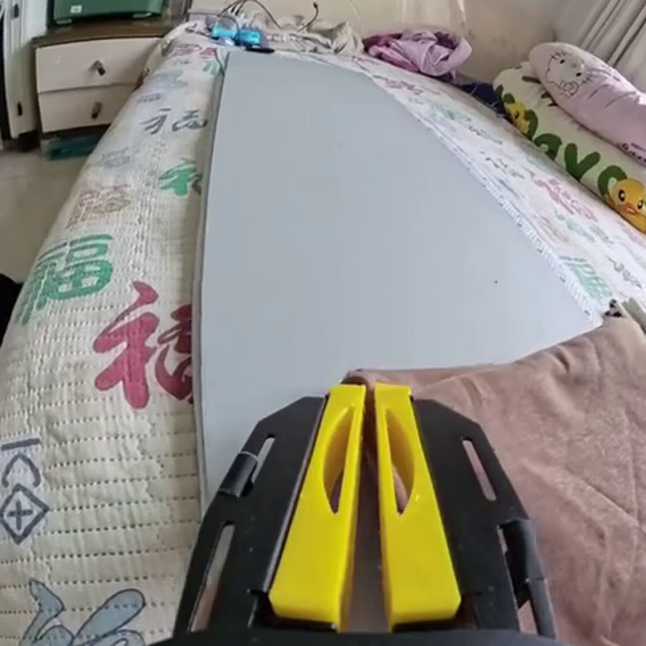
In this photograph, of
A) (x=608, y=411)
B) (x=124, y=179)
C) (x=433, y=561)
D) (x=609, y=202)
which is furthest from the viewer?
(x=609, y=202)

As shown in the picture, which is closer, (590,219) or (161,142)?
(161,142)

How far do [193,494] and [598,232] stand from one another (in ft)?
3.235

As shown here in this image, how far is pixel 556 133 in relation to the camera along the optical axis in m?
1.224

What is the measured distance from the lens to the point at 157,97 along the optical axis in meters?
0.666

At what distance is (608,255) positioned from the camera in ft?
2.158

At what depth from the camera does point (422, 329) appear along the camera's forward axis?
313 mm

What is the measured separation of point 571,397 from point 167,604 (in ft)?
0.922

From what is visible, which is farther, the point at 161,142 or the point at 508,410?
the point at 161,142

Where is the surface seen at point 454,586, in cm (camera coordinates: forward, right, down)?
(5.4, 2.3, 4.8)

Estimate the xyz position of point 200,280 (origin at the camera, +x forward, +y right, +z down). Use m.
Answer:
(0.302, -0.101, -0.036)

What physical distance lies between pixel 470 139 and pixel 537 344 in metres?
0.813

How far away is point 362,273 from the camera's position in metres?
0.346

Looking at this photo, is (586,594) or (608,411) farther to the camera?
(608,411)

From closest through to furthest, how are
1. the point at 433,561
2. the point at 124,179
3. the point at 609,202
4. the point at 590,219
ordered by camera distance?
the point at 433,561 < the point at 124,179 < the point at 590,219 < the point at 609,202

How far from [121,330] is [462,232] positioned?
410 mm

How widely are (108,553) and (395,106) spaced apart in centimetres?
106.5

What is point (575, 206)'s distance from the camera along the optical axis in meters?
0.832

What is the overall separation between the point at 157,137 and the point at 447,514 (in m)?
0.643

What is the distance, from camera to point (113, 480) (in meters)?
0.189

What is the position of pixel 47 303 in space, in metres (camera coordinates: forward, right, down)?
(0.275, -0.237, -0.025)

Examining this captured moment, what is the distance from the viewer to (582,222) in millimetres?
755

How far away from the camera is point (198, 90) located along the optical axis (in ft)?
2.353
